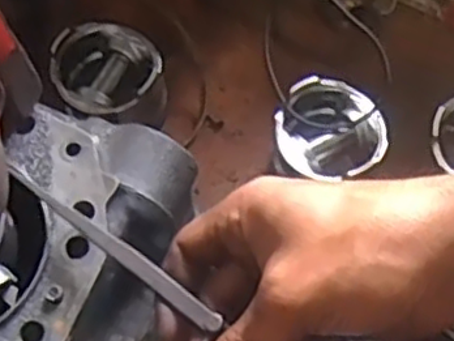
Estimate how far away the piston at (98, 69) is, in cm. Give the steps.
Endpoints: (48, 69), (162, 69)
Actual size ≈ 10.4 cm
Apparent size = 162 - 48 = 114 px
Focal length ≈ 810 px
Depth = focal length × actual size / apparent size = 810 × 10.4 / 114 = 73.9 cm
